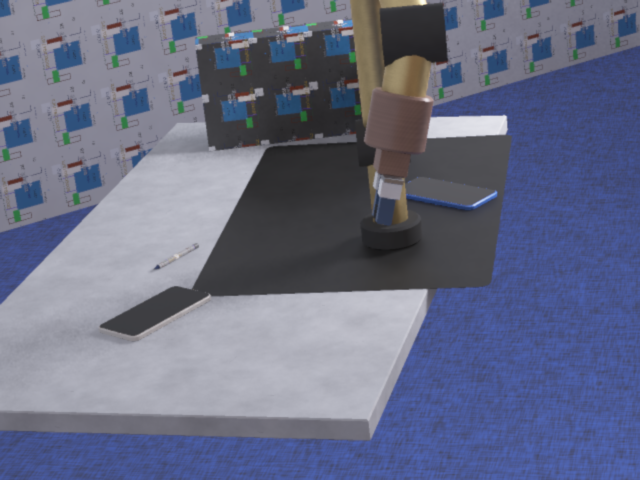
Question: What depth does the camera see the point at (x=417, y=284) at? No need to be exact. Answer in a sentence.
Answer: It's 245 centimetres away.

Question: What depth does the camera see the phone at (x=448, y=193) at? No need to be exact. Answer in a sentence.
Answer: It's 275 centimetres away.

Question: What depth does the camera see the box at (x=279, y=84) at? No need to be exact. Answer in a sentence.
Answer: It's 306 centimetres away.

